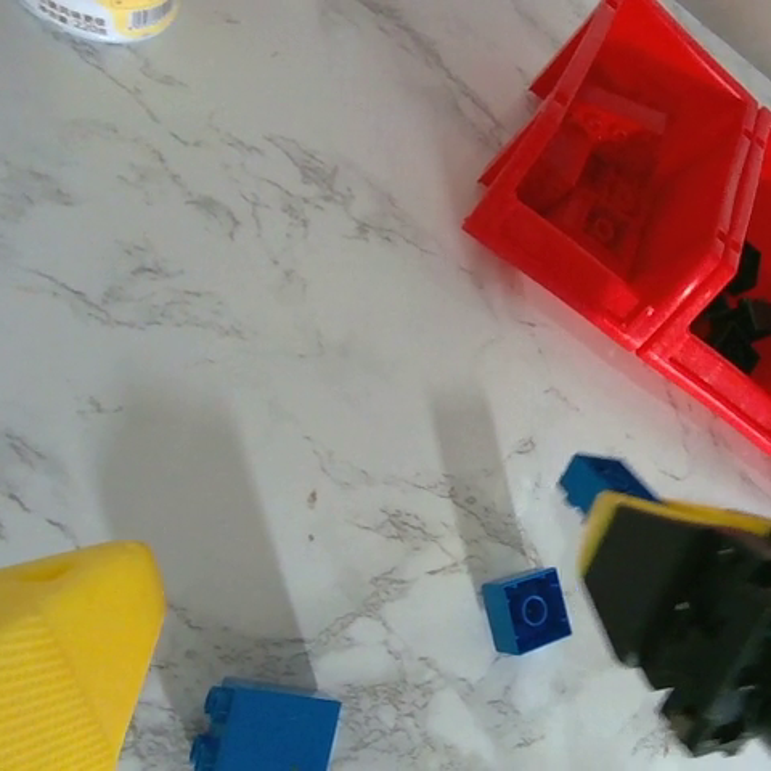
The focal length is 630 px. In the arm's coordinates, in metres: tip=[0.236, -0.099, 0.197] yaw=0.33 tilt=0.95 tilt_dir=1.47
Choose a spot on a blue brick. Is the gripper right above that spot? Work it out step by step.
Blue brick: pixel (588, 477)
Where the gripper would land: (239, 581)
Error right in the picture: about 0.130 m
Error up in the picture: about 0.046 m
Picture right, in the arm's axes = (cos(yaw), sin(yaw)) = (cos(0.33), sin(0.33)) = (0.946, 0.324)
Picture up, in the arm's axes = (-sin(yaw), cos(yaw)) = (-0.324, 0.946)
Move = error right * picture right + error up * picture up = 0.130 * (0.946, 0.324) + 0.046 * (-0.324, 0.946) = (0.108, 0.086) m
Target = tip + move = (0.236, -0.099) + (0.108, 0.086) = (0.344, -0.013) m
Distance to move = sqrt(0.108^2 + 0.086^2) = 0.138 m
Lined up (within 0.02 m)? 0.138 >= 0.02, so no
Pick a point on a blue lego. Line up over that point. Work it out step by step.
Blue lego: pixel (267, 726)
Where the gripper would land: (239, 581)
Error right in the picture: about 0.009 m
Error up in the picture: about -0.048 m
Picture right, in the arm's axes = (cos(yaw), sin(yaw)) = (cos(0.33), sin(0.33)) = (0.946, 0.324)
Picture up, in the arm's axes = (-sin(yaw), cos(yaw)) = (-0.324, 0.946)
Move = error right * picture right + error up * picture up = 0.009 * (0.946, 0.324) + (-0.048) * (-0.324, 0.946) = (0.024, -0.042) m
Target = tip + move = (0.236, -0.099) + (0.024, -0.042) = (0.260, -0.141) m
Distance to move = sqrt(0.024^2 + (-0.042)^2) = 0.048 m
Lined up already (within 0.02 m)? 0.048 >= 0.02, so no
